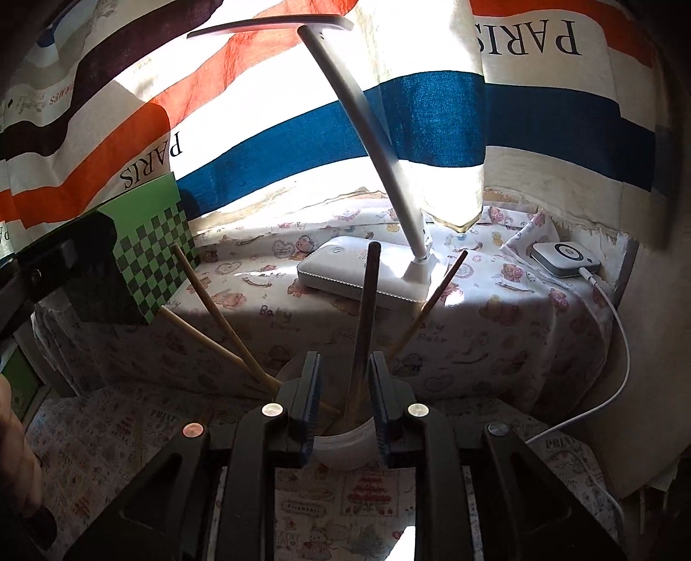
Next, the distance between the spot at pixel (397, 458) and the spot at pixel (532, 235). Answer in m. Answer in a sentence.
It's about 0.309 m.
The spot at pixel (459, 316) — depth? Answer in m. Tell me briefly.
Looks like 0.216 m.
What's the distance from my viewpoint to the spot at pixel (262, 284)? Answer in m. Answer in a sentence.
I'd estimate 0.263 m.
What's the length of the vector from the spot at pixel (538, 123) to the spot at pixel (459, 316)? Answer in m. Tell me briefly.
Approximately 0.192 m.
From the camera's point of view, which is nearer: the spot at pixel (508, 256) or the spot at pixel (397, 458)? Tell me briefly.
The spot at pixel (397, 458), it seems.
